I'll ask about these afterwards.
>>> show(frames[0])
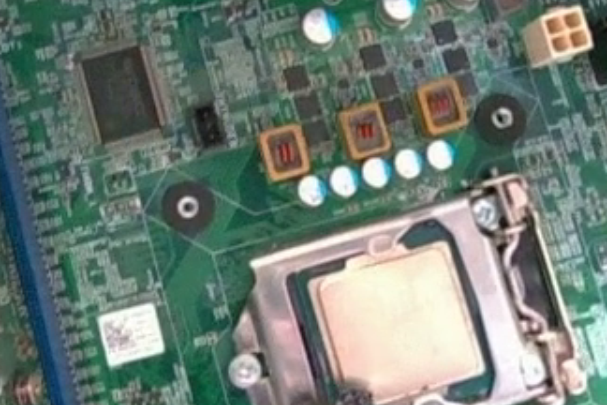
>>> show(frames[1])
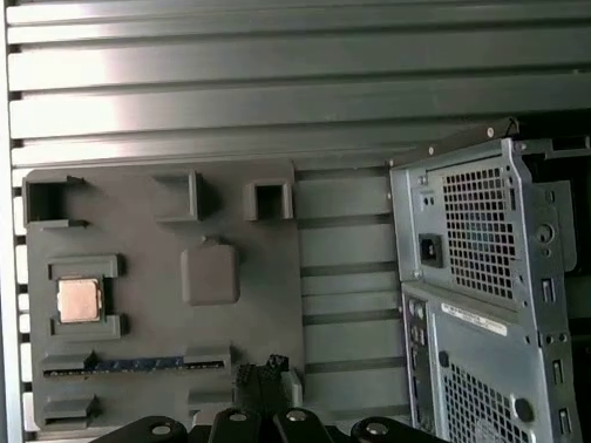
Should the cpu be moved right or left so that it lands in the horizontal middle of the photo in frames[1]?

right

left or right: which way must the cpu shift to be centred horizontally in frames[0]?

left

